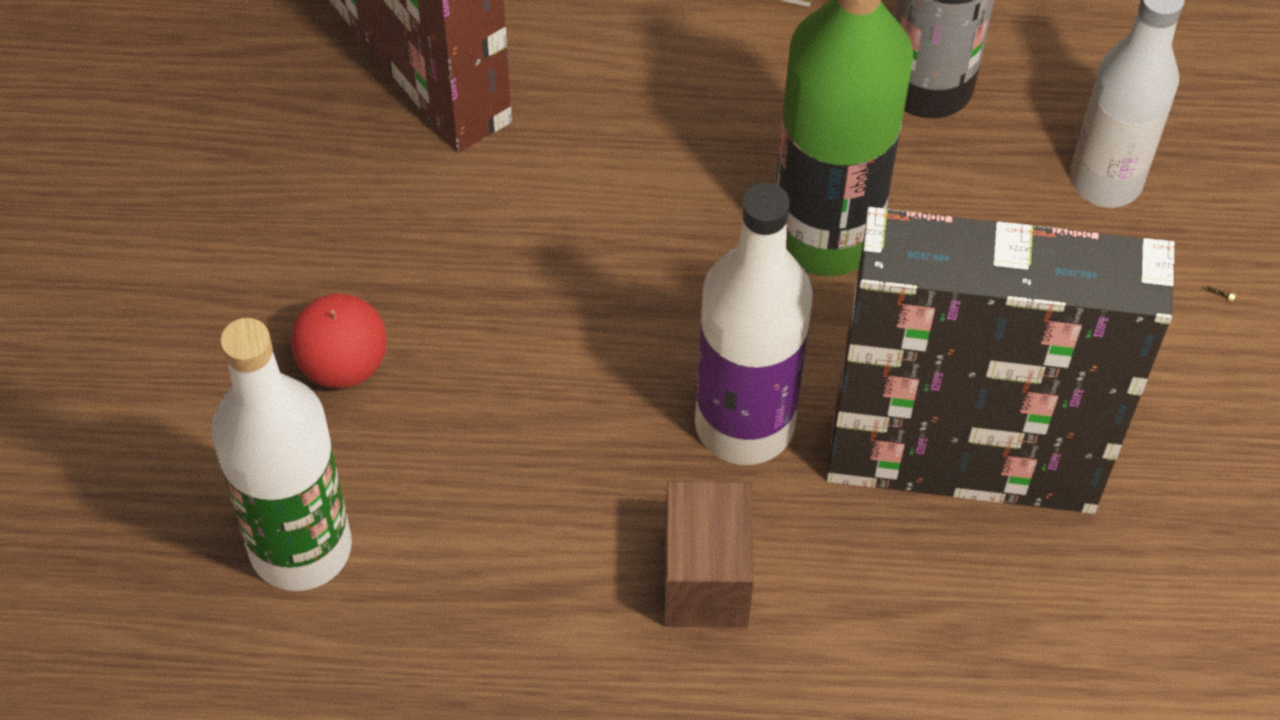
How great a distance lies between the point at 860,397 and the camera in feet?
5.546

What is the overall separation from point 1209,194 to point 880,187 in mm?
305

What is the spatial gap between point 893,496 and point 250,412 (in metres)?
0.505

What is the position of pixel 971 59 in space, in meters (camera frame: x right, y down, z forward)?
(0.263, -0.239, 1.919)

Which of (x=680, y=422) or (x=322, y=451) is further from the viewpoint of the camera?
(x=680, y=422)

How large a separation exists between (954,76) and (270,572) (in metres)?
0.667

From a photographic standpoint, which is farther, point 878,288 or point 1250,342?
point 1250,342

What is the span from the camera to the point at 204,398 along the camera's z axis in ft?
6.036

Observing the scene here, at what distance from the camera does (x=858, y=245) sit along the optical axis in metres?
1.869

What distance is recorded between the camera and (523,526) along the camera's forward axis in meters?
1.789

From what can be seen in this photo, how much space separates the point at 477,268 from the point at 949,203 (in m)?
0.381

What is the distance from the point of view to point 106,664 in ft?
5.682

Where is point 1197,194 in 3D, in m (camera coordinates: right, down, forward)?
(0.448, -0.133, 1.940)

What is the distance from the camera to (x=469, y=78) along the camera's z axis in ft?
6.168

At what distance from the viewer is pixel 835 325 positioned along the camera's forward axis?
1.876m

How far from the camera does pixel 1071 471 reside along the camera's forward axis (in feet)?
5.723

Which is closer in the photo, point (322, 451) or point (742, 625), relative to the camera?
point (322, 451)

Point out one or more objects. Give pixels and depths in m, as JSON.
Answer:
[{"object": "bottle", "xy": [279, 466], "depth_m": 1.597}]
